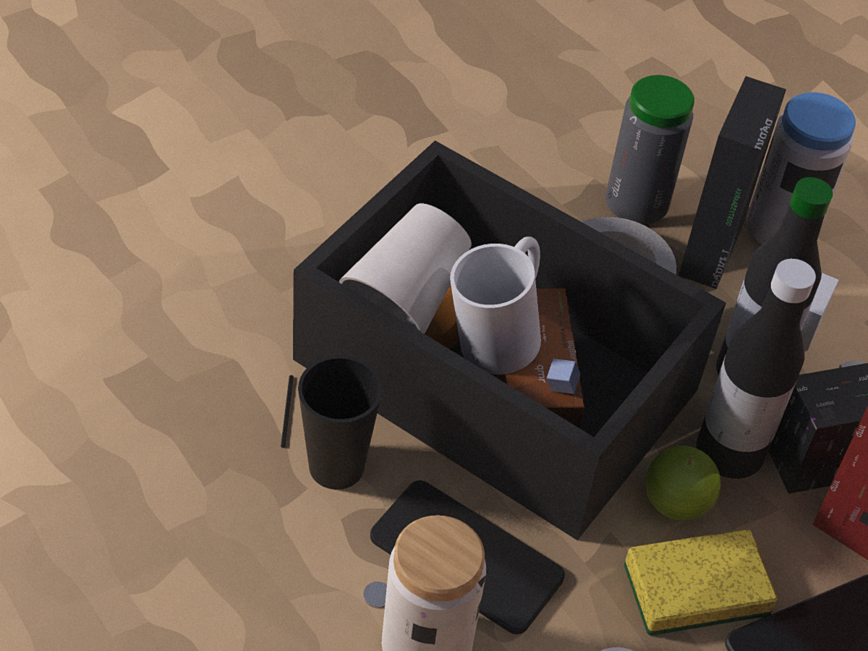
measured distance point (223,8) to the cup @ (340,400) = 1.9 ft
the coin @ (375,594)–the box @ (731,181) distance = 1.6 ft
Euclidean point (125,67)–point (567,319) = 1.9 ft
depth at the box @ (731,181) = 4.6 ft
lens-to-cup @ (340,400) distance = 4.3 ft
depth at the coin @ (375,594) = 4.2 ft
